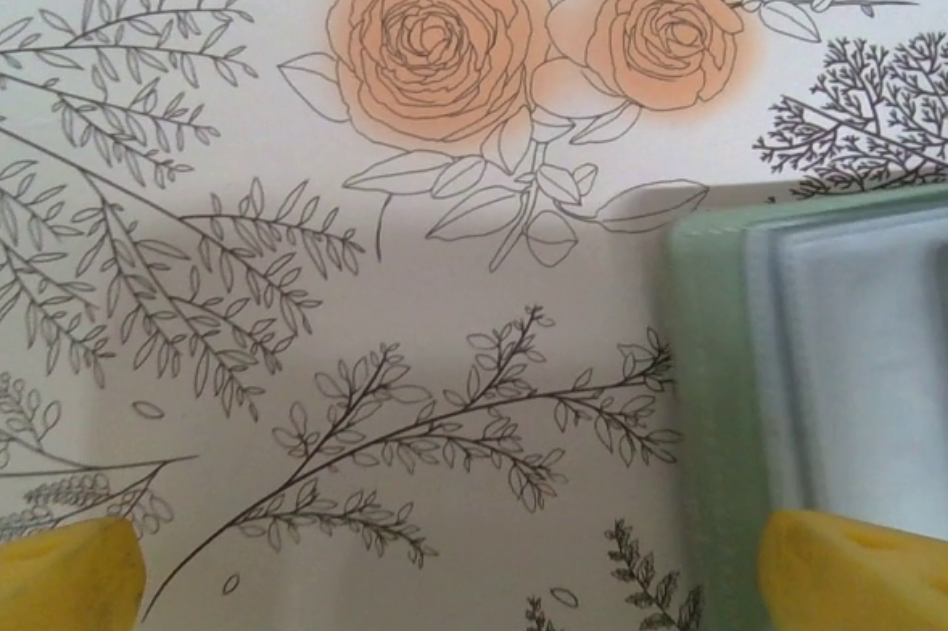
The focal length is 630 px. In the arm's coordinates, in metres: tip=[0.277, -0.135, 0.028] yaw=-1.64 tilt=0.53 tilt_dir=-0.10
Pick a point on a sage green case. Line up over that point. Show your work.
Sage green case: pixel (760, 433)
Where the gripper would land: (448, 517)
Offset right in the image ≈ 0.051 m
Offset up in the image ≈ 0.015 m
Image right, in the arm's axes = (cos(yaw), sin(yaw)) = (cos(-1.64), sin(-1.64)) = (-0.069, -0.998)
Image up, in the arm's axes = (-sin(yaw), cos(yaw)) = (0.998, -0.069)
Move = offset right × image right + offset up × image up = 0.051 × (-0.069, -0.998) + 0.015 × (0.998, -0.069) = (0.011, -0.052) m
New position = tip + move = (0.277, -0.135) + (0.011, -0.052) = (0.288, -0.187) m
Length of the move = √(0.011² + (-0.052)²) = 0.053 m
Lined up before the move (within 0.02 m)? 0.053 ≥ 0.02, so no
